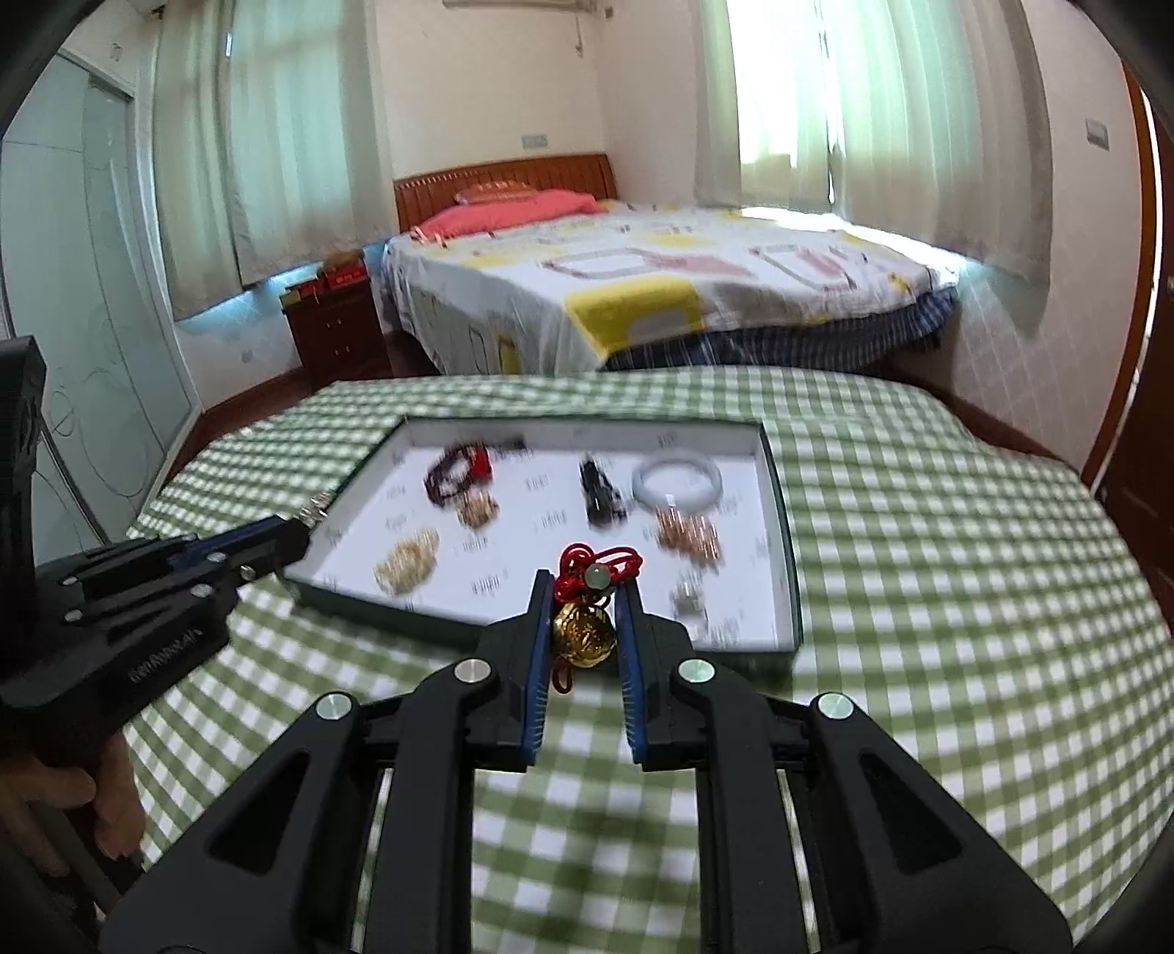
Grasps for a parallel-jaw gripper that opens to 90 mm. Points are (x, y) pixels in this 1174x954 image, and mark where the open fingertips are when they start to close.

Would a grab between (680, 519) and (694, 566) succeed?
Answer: Yes

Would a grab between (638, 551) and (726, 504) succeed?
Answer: Yes

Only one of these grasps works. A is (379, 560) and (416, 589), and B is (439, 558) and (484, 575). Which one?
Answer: A

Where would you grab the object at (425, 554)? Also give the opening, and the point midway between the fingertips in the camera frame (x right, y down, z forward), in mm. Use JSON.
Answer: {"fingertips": [[379, 555], [428, 585]], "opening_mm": 56, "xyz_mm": [-127, 66, 290]}

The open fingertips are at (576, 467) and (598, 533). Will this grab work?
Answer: Yes

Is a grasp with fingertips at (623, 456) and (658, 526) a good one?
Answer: No

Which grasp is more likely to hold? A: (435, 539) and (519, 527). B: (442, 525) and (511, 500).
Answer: B

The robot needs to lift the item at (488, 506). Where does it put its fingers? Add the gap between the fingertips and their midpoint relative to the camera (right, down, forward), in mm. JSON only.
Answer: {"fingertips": [[440, 523], [514, 503]], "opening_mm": 58, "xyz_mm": [-82, 30, 335]}

